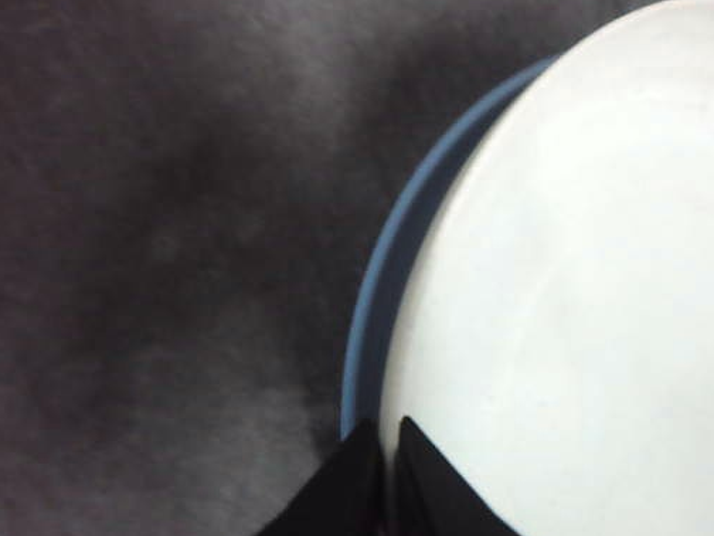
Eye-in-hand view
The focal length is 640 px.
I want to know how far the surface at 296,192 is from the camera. 17.0 cm
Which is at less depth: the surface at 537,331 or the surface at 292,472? the surface at 537,331
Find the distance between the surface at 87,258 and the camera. 15.3 cm
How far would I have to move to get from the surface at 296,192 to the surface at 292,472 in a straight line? 7.2 cm
